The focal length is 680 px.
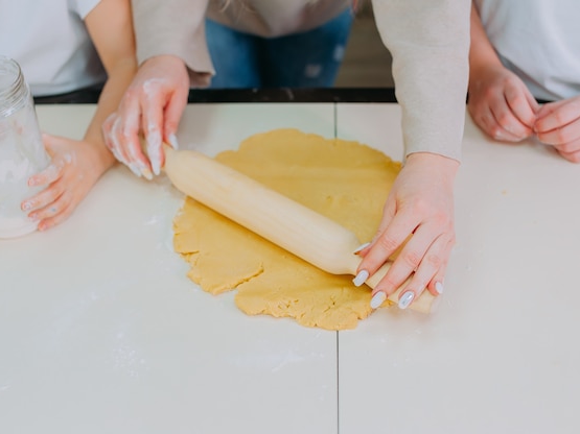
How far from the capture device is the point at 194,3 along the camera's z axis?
1132 mm

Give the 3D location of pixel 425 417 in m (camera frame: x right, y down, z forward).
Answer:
(0.15, 0.22, 0.75)

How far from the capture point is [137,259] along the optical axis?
941 millimetres

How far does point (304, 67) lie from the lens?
1.52 m

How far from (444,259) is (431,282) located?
40 mm

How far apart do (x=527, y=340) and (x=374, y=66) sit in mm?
1661

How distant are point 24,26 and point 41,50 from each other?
0.18ft

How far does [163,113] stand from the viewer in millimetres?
1081

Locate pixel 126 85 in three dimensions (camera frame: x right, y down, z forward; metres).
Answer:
(-0.28, -0.23, 1.16)

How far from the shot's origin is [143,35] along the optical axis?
1.13 metres

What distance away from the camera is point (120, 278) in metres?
0.91

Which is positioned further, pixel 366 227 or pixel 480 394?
pixel 366 227

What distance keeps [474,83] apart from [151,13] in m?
0.56

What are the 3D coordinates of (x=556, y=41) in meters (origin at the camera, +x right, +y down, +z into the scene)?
(0.43, -0.28, 1.10)

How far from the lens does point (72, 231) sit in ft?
3.26

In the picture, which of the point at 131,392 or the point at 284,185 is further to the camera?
the point at 284,185

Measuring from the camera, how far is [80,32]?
4.02 ft

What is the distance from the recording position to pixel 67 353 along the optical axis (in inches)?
32.3

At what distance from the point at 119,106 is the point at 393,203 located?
1.57 ft

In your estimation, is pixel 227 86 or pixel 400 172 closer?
pixel 400 172

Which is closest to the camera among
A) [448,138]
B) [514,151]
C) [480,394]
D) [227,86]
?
[480,394]

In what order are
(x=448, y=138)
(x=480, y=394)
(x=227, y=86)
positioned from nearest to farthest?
(x=480, y=394)
(x=448, y=138)
(x=227, y=86)

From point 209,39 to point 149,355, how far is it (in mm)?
837
